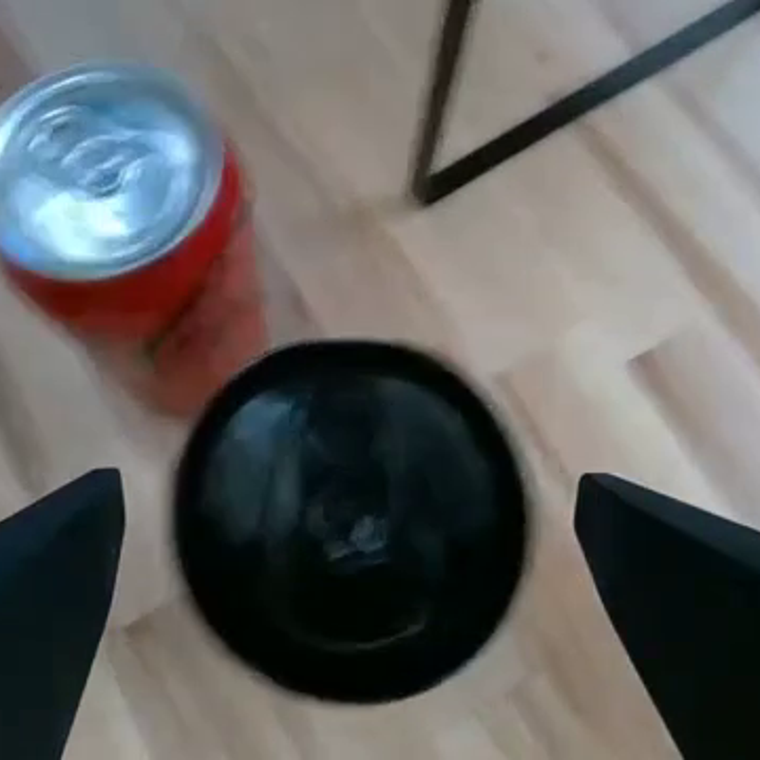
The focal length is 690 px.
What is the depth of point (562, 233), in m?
0.277
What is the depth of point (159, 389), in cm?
24.2
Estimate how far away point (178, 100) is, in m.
0.156
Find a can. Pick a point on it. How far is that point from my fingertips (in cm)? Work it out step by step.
Where the fingertips would meet: at (368, 496), depth ~ 10.9 cm
Can: at (108, 172), depth ~ 15.1 cm
Ahead = object depth - fingertip depth = 15.1 - 10.9 = 4.2 cm
Right of the fingertips ~ -5.3 cm
Down from the fingertips ~ -6.5 cm
Distance = sqrt(ahead**2 + right**2 + down**2) = sqrt(4.2**2 + (-5.3)**2 + (-6.5)**2) = 9.4 cm
